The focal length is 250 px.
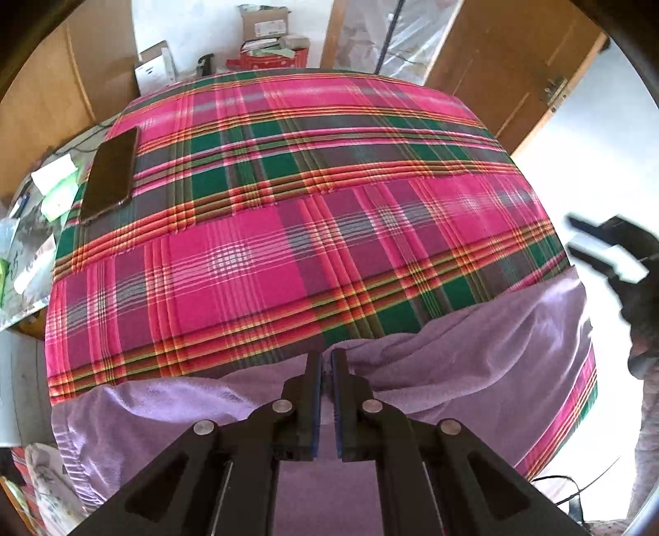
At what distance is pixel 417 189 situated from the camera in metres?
0.267

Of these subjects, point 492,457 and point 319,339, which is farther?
point 319,339

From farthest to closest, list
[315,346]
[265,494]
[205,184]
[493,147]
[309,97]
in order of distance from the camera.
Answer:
[493,147], [309,97], [205,184], [315,346], [265,494]

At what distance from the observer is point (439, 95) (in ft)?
1.372

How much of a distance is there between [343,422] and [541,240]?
0.426m

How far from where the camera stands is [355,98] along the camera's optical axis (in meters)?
0.328

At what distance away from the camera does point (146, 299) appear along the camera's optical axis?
0.579 ft

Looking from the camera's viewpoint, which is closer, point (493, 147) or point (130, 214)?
point (130, 214)

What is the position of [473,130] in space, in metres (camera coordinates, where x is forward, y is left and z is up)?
(0.376, -0.300, 0.335)

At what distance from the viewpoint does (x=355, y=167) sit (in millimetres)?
262

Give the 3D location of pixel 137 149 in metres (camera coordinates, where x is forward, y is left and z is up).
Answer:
(0.228, 0.256, 0.194)

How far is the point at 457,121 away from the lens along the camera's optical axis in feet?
1.222

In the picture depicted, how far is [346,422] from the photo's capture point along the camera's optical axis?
0.247 feet

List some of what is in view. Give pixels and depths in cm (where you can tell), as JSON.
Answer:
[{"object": "phone", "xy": [109, 173]}, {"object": "plaid-covered table", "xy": [313, 173], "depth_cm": 24.8}, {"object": "lilac cloth", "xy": [473, 363]}]

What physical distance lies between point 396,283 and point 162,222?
231mm

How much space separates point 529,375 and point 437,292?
140 mm

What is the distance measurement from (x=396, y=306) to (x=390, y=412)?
14.4cm

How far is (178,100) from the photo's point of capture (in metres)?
0.276
